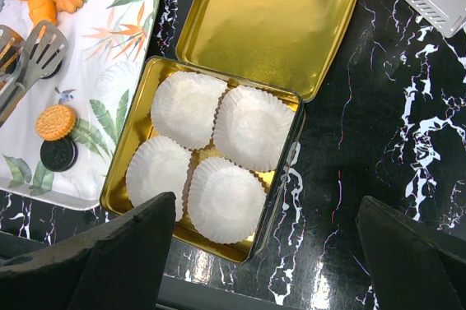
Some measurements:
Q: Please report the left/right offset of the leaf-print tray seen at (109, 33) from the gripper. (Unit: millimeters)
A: Close to 195 millimeters left.
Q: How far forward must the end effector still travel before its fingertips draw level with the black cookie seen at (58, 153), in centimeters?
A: 17.5 centimeters or so.
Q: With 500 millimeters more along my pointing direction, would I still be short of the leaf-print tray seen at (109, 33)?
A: no
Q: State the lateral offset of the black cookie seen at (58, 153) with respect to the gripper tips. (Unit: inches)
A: 9.8 inches left, more or less.
